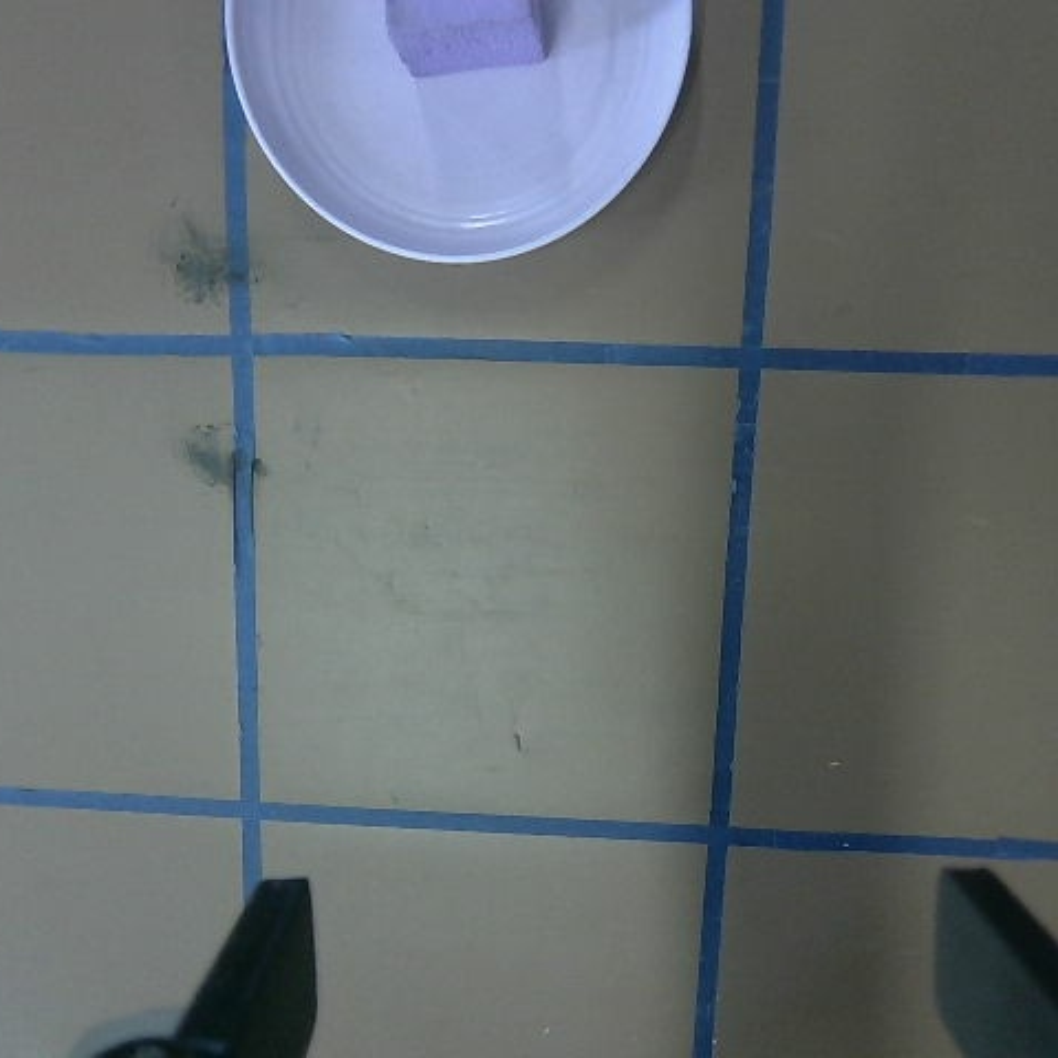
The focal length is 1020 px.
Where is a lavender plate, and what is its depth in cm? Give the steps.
Pixel: (466, 186)
Opposite edges: (254, 132), (662, 132)
Size in pixels = 662 − 254 = 408 px
Actual size ≈ 17.6 cm
Distance = focal length × actual size / size in pixels = 1020 × 17.6 / 408 = 44.0 cm
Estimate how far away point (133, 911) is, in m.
0.55
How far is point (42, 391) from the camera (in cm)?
49.7
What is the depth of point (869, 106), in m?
0.45
